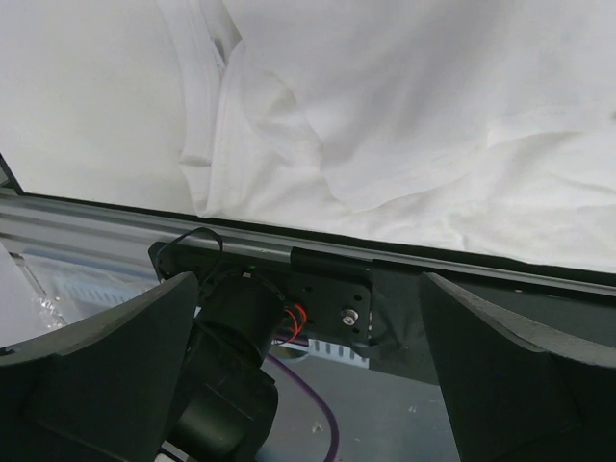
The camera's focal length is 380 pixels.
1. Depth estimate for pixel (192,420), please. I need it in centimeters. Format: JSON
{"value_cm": 20.5}
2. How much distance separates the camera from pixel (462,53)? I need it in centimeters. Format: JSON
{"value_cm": 16.6}
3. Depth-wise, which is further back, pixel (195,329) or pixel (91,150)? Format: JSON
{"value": "pixel (91,150)"}
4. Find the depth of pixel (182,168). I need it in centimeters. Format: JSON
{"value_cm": 26.8}
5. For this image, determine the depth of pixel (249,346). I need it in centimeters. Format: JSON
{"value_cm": 27.3}
